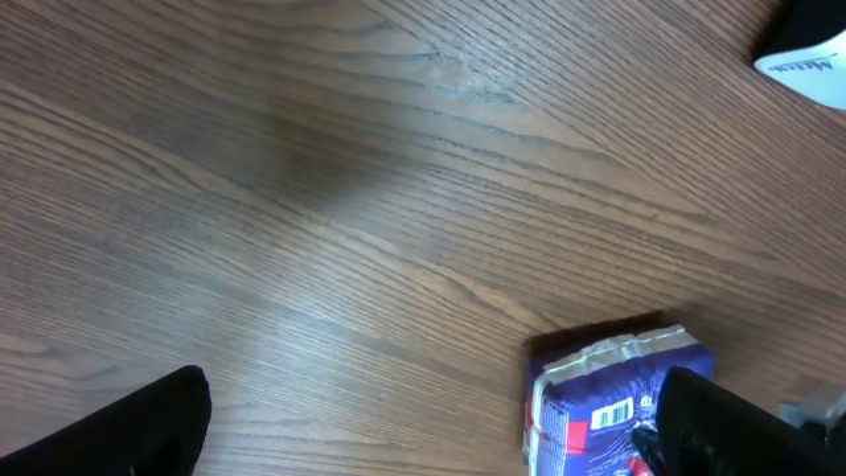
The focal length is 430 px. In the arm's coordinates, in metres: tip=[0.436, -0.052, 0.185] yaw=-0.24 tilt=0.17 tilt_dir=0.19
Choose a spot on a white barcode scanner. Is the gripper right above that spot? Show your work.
White barcode scanner: at (803, 58)
Going straight down, the gripper lands at: (376, 179)
Gap right in the picture ≈ 0.235 m
Gap up in the picture ≈ 0.074 m
Picture right, in the arm's axes = (cos(yaw), sin(yaw)) = (cos(-0.24), sin(-0.24)) = (0.971, -0.238)
Picture up, in the arm's axes = (-sin(yaw), cos(yaw)) = (0.238, 0.971)
Move = gap right · picture right + gap up · picture up = 0.235 · (0.971, -0.238) + 0.074 · (0.238, 0.971) = (0.246, 0.016) m
New position = tip + move = (0.436, -0.052) + (0.246, 0.016) = (0.682, -0.036) m
Length of the move = √(0.246² + 0.016²) = 0.247 m
Lined up (within 0.02 m)? 0.247 ≥ 0.02, so no
